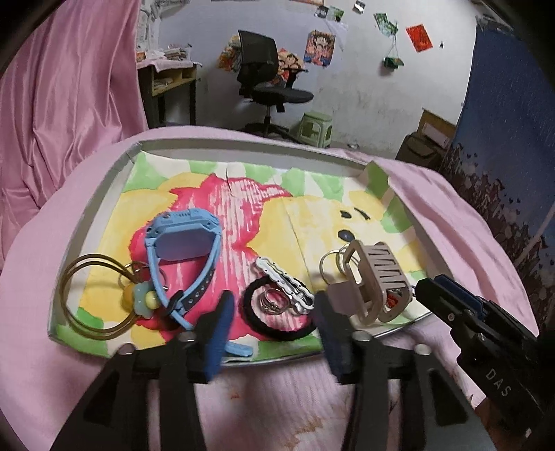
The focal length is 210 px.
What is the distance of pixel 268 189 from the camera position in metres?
0.241

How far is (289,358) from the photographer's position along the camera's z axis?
0.097 meters

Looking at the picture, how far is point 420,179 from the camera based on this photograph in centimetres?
40.7

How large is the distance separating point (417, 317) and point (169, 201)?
0.244 meters

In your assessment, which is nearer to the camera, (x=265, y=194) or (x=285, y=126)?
(x=265, y=194)

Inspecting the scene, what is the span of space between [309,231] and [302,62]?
1925 mm

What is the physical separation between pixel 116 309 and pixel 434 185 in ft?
2.006

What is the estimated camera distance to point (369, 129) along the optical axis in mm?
1881

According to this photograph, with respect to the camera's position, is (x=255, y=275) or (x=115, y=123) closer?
(x=255, y=275)

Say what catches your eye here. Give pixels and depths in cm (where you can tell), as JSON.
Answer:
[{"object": "black hair tie", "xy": [257, 319]}, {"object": "shallow grey tray", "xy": [104, 194], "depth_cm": 15.1}, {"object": "blue watch", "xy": [184, 239], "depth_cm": 13.4}, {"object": "silver ring", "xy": [274, 301]}, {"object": "flower hair tie", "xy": [90, 295]}, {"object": "white clip", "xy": [283, 279], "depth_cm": 15.5}]

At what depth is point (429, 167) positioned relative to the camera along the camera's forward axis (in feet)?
3.268

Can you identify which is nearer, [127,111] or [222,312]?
[222,312]

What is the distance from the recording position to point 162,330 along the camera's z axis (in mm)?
106

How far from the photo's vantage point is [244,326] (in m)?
0.129

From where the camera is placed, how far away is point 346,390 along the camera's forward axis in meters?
0.112

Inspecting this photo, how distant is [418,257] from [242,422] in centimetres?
24.4

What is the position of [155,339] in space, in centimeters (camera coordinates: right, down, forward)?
(-6.9, 5.7, 10.0)

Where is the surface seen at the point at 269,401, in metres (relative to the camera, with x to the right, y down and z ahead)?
(-0.003, 0.097, 0.103)
